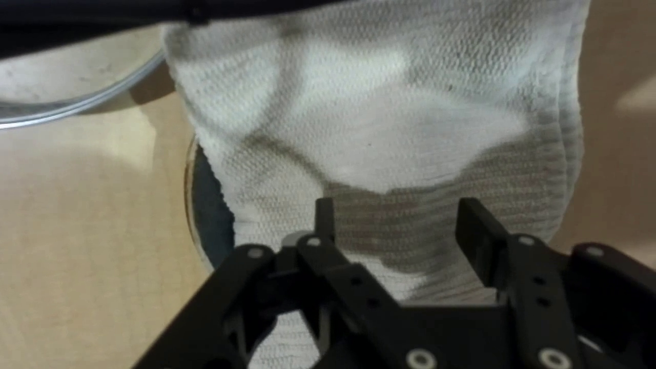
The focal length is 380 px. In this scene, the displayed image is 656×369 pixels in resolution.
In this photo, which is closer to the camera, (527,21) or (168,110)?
(527,21)

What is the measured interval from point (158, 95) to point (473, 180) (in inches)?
6.14

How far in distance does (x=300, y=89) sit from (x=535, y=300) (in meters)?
0.117

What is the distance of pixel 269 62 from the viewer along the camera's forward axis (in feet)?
0.483

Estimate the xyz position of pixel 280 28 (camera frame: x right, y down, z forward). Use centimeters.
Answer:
(-1.9, -5.9, 14.0)

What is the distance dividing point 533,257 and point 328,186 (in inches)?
3.70

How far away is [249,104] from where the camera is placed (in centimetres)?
15.2

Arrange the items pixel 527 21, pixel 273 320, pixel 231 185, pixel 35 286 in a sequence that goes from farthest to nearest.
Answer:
pixel 35 286 > pixel 231 185 > pixel 527 21 > pixel 273 320

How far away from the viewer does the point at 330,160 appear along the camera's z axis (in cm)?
17.7

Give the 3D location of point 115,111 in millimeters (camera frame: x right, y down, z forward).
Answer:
(-103, -36, 181)

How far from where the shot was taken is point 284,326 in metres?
0.179

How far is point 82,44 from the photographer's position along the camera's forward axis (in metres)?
0.168

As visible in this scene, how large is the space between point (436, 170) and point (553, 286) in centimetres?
8.4

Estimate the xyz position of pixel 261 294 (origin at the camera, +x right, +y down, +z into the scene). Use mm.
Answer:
(-20, 32, 111)

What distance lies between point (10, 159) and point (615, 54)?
1.112 feet

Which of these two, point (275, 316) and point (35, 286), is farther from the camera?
point (35, 286)

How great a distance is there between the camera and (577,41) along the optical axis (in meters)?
0.166

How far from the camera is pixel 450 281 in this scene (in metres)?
0.184

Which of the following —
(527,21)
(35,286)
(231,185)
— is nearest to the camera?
(527,21)

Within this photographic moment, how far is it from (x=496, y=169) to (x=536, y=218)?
0.033 meters

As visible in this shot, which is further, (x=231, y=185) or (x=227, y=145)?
(x=231, y=185)

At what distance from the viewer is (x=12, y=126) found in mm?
154

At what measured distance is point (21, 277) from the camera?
0.646ft
